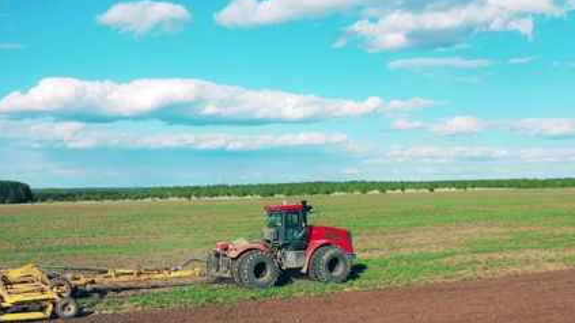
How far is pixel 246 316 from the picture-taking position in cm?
1676

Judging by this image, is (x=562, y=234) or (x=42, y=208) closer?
(x=562, y=234)

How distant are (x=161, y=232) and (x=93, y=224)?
1003 centimetres

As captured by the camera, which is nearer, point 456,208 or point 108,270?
point 108,270

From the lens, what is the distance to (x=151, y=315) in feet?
56.3

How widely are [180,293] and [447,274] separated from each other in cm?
963

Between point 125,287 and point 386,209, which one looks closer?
point 125,287

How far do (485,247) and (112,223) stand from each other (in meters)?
29.4

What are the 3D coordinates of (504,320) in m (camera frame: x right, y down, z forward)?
(5.23, 3.84, 15.75)

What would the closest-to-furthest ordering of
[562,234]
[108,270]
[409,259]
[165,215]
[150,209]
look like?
[108,270] < [409,259] < [562,234] < [165,215] < [150,209]

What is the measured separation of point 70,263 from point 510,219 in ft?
107

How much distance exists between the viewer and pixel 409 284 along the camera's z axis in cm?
2172

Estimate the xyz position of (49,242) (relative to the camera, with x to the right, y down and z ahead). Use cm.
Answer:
(-1294, 442, 3641)

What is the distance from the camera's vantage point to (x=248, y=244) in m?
20.3

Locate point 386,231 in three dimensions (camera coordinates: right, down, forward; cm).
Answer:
(598, 423, 3985)

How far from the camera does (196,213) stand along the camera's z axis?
6057 centimetres

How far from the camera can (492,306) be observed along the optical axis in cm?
1759

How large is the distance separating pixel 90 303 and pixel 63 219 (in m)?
39.4

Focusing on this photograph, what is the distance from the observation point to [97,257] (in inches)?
1176

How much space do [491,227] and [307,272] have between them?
23739 millimetres

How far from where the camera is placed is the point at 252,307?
18.0m

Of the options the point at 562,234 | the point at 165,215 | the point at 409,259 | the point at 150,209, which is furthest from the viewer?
the point at 150,209

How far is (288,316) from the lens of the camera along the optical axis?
16.7m
